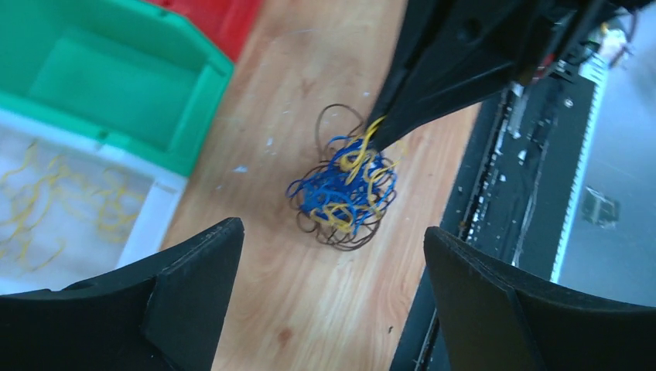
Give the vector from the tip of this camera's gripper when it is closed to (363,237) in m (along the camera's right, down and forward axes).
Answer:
(0.032, 0.034, 0.212)

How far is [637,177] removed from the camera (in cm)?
45.0

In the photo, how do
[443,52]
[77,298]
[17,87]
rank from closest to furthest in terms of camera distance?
[77,298] → [443,52] → [17,87]

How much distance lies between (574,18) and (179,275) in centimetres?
17.3

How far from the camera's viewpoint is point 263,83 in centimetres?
36.5

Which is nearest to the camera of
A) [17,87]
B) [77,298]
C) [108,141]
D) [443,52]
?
[77,298]

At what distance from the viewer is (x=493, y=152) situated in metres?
0.415

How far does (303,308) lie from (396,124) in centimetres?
23.6

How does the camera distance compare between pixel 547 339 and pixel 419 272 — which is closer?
pixel 547 339

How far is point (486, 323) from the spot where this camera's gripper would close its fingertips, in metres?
0.076

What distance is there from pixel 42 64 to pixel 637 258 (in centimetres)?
71.5

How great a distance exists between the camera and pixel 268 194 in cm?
34.8

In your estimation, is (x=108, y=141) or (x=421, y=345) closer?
(x=108, y=141)

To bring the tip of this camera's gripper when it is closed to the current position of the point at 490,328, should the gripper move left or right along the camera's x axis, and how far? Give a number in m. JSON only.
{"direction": "right", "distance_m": 0.041}

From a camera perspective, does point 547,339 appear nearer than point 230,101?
Yes

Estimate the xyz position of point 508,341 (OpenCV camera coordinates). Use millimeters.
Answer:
(41, 36, 77)

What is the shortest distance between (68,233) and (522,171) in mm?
495

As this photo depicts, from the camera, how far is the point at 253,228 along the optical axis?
339 millimetres

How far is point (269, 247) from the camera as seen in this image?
33.9 centimetres

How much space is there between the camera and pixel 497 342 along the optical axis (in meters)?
0.082

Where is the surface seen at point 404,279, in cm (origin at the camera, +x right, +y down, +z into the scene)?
(7.7, 9.9, 36.4)

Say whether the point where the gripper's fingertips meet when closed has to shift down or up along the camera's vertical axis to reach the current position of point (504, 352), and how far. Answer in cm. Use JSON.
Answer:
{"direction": "down", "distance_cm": 2.1}

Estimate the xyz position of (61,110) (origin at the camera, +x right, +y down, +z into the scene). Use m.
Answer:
(-0.260, -0.075, 0.315)

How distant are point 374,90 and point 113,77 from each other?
27.6 cm

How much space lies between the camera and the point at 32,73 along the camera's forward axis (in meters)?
0.309

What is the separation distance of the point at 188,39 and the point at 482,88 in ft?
0.806

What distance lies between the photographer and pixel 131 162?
26.1 cm
